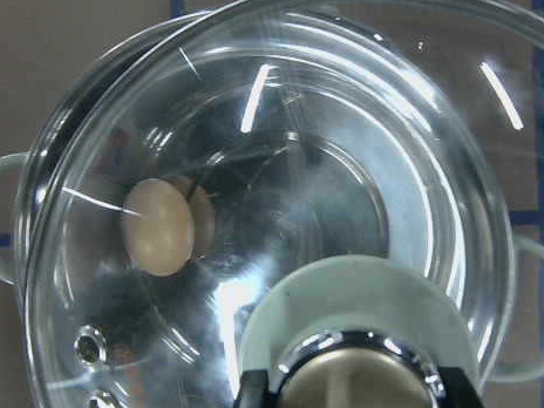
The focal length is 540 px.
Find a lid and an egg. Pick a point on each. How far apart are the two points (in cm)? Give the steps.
Lid: pixel (369, 117), depth ~ 26.2 cm
Egg: pixel (156, 219), depth ~ 24.9 cm
Offset across the image ~ 11.1 cm
Depth offset = 26.2 - 24.9 = 1.3 cm
Total distance = sqrt(offset across the image**2 + depth offset**2) = sqrt(11.1**2 + 1.3**2) = 11.2 cm
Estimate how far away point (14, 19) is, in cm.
39.1
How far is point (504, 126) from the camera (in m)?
0.357
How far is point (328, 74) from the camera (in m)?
0.236
